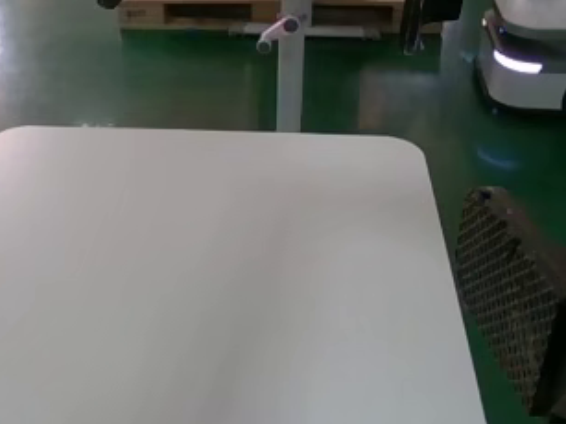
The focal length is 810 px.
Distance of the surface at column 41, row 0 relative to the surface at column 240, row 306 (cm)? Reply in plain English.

Between the surface at column 240, row 306 and the surface at column 41, row 0, the distance is 283.3 centimetres.

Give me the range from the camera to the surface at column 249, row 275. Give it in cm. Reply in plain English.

The depth of the surface at column 249, row 275 is 81.9 centimetres.

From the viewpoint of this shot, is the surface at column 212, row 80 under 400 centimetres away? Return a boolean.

True

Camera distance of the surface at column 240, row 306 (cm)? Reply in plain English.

The camera is separated from the surface at column 240, row 306 by 78.4 centimetres.

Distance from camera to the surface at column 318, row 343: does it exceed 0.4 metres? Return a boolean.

True

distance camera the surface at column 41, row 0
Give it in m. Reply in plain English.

The camera sees the surface at column 41, row 0 at a depth of 3.252 metres.

